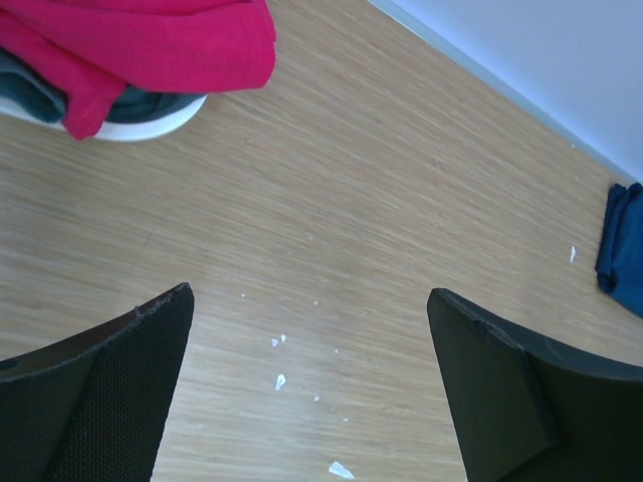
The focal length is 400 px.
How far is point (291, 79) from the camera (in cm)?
44.2
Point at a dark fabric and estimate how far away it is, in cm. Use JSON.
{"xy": [23, 85], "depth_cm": 23.4}
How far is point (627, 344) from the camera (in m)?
0.701
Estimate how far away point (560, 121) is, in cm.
65.8
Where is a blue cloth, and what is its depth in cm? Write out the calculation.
Pixel: (619, 265)
Edges: (619, 185), (619, 302)
Span in pixels = 302 - 185 = 117 px
Actual span ≈ 21.5 cm
Depth = focal length * actual span / span in pixels = 400 * 21.5 / 117 = 73.5 cm
